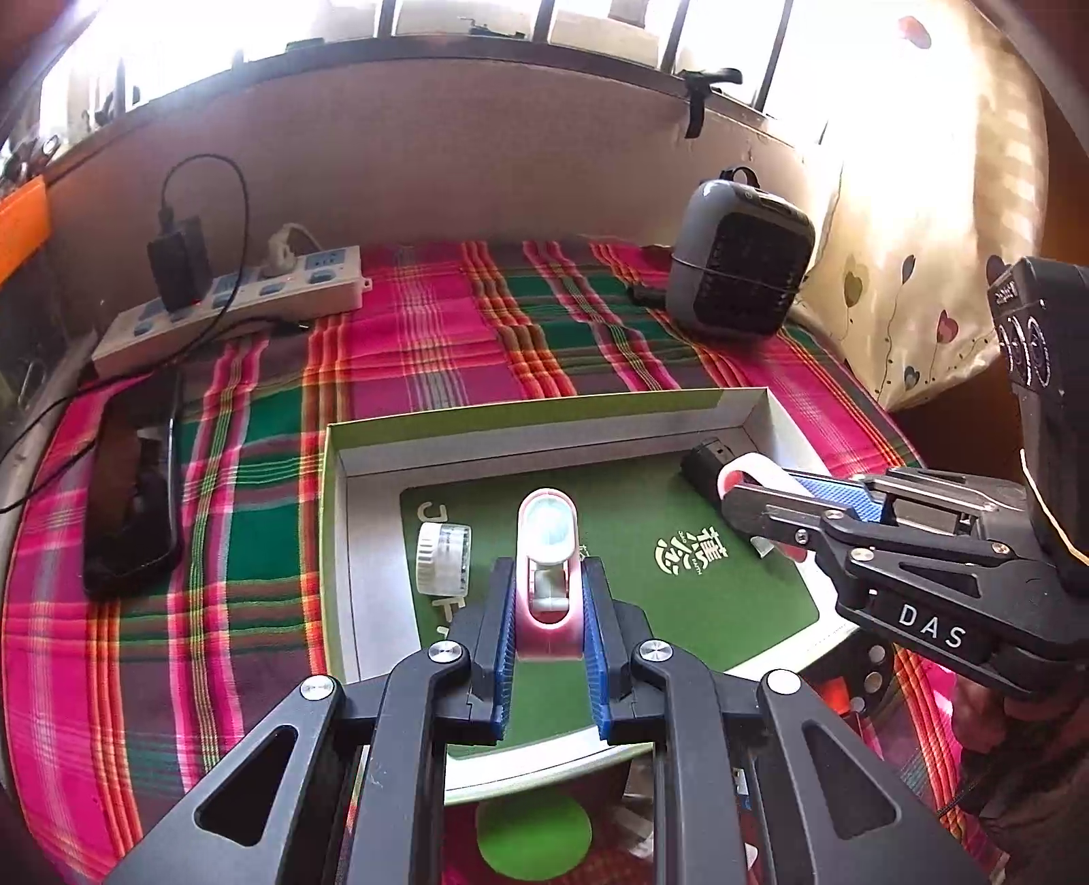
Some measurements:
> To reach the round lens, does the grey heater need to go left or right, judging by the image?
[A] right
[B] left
[B] left
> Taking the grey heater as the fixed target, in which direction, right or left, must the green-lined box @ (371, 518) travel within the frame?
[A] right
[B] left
[A] right
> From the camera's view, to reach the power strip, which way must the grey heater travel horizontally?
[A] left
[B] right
[A] left
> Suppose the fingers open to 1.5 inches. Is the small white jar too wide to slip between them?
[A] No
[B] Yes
[A] No
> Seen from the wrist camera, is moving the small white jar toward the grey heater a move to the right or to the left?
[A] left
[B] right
[B] right
